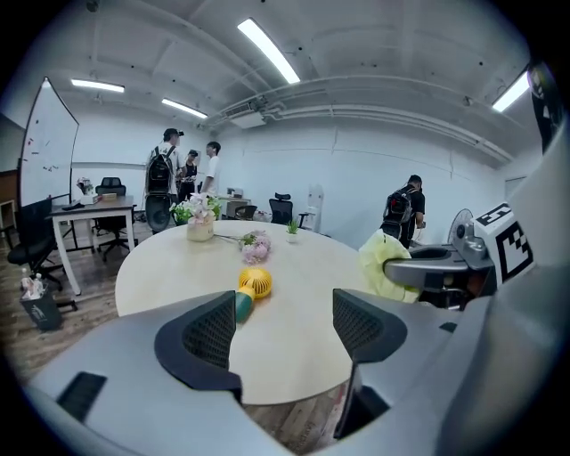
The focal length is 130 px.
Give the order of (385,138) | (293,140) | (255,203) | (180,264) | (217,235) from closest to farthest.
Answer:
(180,264), (217,235), (385,138), (293,140), (255,203)

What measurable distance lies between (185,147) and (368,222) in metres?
5.651

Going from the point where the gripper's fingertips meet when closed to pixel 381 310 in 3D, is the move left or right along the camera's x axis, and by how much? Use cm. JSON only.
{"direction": "right", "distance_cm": 3.7}

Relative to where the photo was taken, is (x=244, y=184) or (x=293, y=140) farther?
(x=244, y=184)

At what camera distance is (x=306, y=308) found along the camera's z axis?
27.9 cm

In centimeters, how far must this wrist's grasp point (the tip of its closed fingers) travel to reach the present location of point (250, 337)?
17.6

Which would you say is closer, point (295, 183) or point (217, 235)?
point (217, 235)

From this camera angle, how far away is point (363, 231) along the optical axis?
2.546 meters

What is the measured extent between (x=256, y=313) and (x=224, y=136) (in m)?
5.704

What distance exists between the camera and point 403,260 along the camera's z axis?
0.137 m

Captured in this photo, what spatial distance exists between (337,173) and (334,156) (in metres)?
0.406

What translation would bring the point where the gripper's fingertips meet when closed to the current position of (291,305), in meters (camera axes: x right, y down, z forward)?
(0.009, 0.126, 0.176)

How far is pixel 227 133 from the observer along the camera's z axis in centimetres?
412.9

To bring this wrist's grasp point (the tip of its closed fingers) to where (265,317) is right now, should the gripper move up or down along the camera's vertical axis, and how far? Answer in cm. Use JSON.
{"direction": "down", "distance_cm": 12.9}

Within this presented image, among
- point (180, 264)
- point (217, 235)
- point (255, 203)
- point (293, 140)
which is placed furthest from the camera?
point (255, 203)

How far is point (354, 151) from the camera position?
8.208 feet

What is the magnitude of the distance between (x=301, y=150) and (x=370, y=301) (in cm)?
354.8

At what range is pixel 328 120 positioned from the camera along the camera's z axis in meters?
2.647

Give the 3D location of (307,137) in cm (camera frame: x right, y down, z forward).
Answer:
(56.9, -219.4, 292.7)

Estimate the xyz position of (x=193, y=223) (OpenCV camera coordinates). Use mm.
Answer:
(-346, -16, 460)

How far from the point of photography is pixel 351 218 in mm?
2650

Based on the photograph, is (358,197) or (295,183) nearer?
(358,197)

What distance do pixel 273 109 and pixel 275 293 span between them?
12.315ft

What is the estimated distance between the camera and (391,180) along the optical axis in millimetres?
2212

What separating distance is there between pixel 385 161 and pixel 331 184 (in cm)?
124.1

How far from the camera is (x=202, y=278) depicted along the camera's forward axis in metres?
0.312

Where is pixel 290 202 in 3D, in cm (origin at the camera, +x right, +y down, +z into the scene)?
(13.8, -53.6, 290.7)
